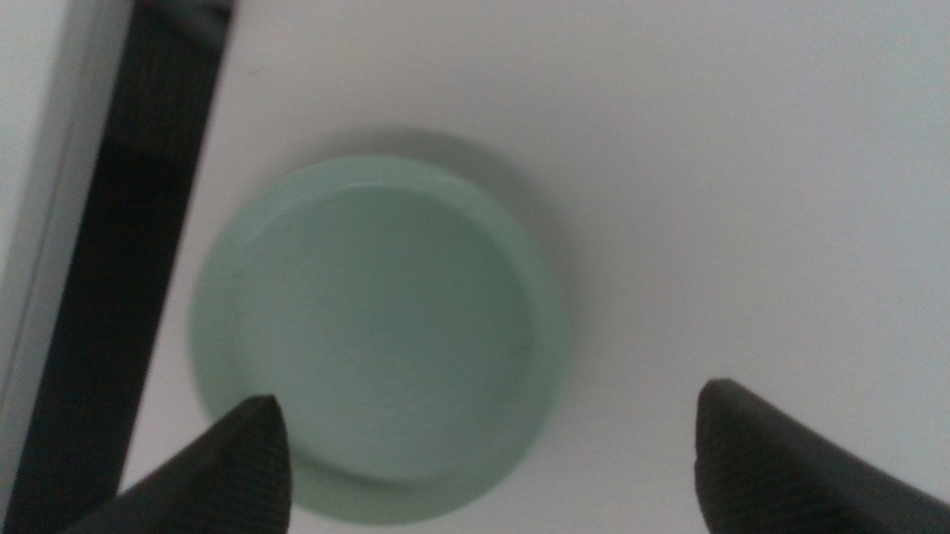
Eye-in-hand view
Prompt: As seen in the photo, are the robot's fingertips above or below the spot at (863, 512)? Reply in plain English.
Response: The robot's fingertips appear above the spot at (863, 512) in the photo.

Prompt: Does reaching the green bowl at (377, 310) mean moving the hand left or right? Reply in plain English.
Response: Relative to the gripper, the green bowl at (377, 310) is on the left.

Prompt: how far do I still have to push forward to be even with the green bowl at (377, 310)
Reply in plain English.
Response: Depth-wise, along the approach, the green bowl at (377, 310) lies in front of the fingers by 0.216 metres.

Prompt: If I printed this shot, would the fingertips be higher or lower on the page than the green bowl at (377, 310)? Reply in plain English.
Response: In the shot, the fingertips appear lower than the green bowl at (377, 310).

